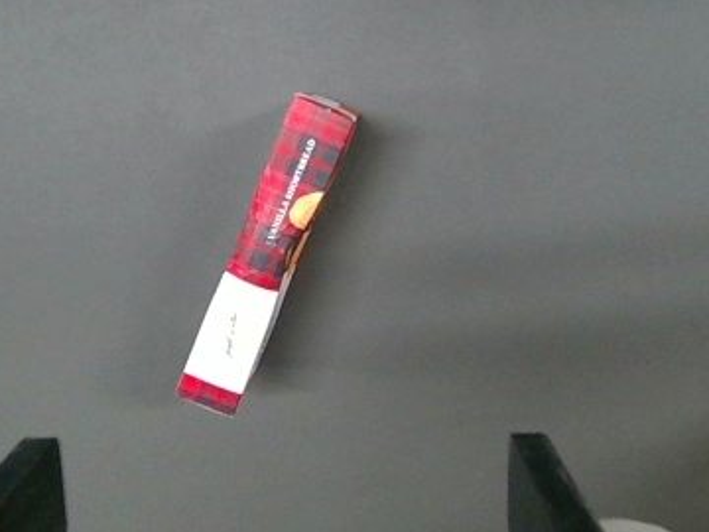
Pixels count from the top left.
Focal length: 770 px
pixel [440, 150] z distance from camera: 0.55 m
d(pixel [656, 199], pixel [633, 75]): 0.09 m
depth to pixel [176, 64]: 0.54 m
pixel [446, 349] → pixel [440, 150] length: 0.15 m
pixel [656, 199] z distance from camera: 0.56 m
